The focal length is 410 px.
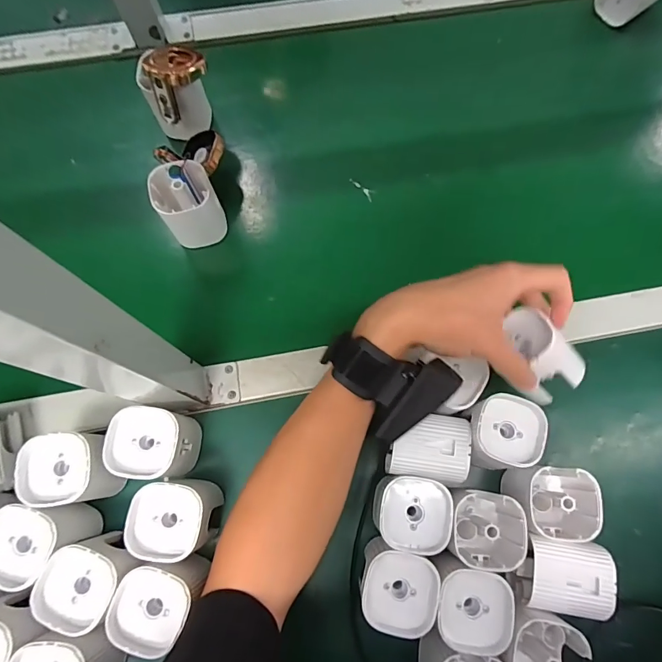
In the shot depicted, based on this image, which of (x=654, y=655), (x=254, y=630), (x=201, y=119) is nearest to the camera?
(x=254, y=630)

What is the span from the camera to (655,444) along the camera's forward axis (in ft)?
1.22

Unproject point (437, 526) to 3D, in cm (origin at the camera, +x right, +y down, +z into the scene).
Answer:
(8.3, 15.1, 30.0)

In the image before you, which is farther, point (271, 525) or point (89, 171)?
point (89, 171)

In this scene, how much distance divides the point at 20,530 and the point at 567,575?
0.42m

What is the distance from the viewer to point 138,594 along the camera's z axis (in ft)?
0.96

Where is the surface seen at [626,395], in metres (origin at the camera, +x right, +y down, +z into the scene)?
(0.296, 0.066, 0.392)

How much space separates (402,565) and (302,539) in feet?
0.28

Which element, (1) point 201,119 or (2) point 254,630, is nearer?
(2) point 254,630

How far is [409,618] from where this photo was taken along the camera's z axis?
277mm

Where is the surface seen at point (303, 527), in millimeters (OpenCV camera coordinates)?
(-19, 141, 280)

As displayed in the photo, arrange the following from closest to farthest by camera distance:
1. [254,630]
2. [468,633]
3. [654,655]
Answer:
[254,630] → [468,633] → [654,655]

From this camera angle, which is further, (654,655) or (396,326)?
(654,655)

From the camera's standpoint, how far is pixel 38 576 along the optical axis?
291 mm

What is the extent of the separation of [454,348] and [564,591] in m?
0.20

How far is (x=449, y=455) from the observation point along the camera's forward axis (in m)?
0.32

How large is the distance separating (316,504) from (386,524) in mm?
59

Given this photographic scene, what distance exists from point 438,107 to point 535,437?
0.53m

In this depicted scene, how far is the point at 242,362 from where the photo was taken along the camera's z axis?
40.2cm

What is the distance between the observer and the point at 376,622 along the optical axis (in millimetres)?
274

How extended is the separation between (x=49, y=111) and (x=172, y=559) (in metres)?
0.47

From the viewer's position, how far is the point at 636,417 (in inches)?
15.11

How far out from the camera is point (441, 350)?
0.919ft
